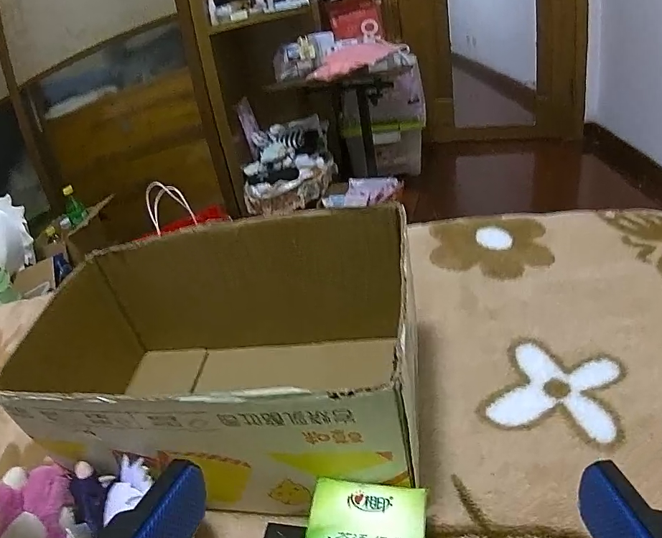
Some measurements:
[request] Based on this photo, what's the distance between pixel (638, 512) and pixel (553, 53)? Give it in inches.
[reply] ~83 inches
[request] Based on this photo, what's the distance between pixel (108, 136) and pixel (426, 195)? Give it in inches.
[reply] ~45 inches
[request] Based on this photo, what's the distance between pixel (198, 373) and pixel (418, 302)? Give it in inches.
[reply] ~7 inches
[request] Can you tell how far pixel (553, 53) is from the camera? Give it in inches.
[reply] It's 65 inches away.
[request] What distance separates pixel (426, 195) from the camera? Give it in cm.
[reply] Estimated at 154 centimetres.
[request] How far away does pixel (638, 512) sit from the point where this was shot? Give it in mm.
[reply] I'd say 64 millimetres.
